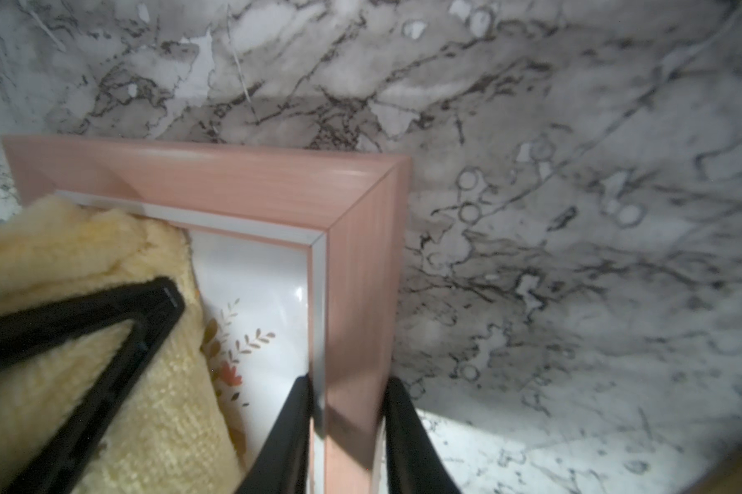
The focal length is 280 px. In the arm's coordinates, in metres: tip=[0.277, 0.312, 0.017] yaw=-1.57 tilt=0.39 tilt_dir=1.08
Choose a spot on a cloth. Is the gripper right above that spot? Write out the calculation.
Cloth: at (47, 255)
Where the gripper would land: (352, 398)
Gap right in the picture ~ -0.070 m
Gap up in the picture ~ 0.051 m
Picture right, in the arm's axes = (cos(yaw), sin(yaw)) = (cos(-1.57), sin(-1.57)) = (0.001, -1.000)
Picture up, in the arm's axes = (-sin(yaw), cos(yaw)) = (1.000, 0.001)
Move = gap right * picture right + gap up * picture up = -0.070 * (0.001, -1.000) + 0.051 * (1.000, 0.001) = (0.051, 0.070) m
Target = tip + move = (0.277, 0.312) + (0.051, 0.070) = (0.328, 0.382) m
Length of the move = sqrt(0.051**2 + 0.070**2) = 0.087 m
Lined up (within 0.02 m)? 0.087 >= 0.02, so no
